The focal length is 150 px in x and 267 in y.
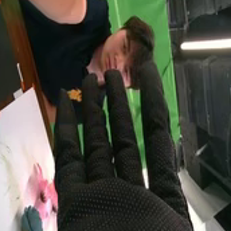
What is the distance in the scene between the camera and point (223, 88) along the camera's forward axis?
2106mm

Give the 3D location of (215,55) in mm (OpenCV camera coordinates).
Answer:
(1412, -475, 2118)

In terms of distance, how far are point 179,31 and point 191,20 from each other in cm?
27.0

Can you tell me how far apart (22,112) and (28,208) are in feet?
0.432

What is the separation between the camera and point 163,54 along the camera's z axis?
1465 millimetres

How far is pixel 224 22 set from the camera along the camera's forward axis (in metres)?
1.965

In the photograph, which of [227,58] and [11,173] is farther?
[227,58]

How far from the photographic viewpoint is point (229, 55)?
76.30 inches

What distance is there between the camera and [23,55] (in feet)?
1.282

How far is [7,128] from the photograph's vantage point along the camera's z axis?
258mm

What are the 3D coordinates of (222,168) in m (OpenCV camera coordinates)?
(1.871, 0.523, 2.649)

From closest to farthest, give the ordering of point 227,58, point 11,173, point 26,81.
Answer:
1. point 11,173
2. point 26,81
3. point 227,58

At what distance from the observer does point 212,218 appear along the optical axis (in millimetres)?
2935

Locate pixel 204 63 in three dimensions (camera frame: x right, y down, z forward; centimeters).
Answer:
(136.6, -44.6, 230.0)

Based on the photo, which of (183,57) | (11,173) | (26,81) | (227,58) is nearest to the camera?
(11,173)

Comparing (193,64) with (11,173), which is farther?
(193,64)

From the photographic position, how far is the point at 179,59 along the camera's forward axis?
9.331 feet

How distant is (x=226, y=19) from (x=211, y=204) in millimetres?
2153

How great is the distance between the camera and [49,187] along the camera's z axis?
0.340 meters

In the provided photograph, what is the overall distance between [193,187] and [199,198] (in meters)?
0.232

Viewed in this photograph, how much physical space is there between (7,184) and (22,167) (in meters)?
0.051

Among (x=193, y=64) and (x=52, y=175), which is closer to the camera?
(x=52, y=175)

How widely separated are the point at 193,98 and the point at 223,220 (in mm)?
1411
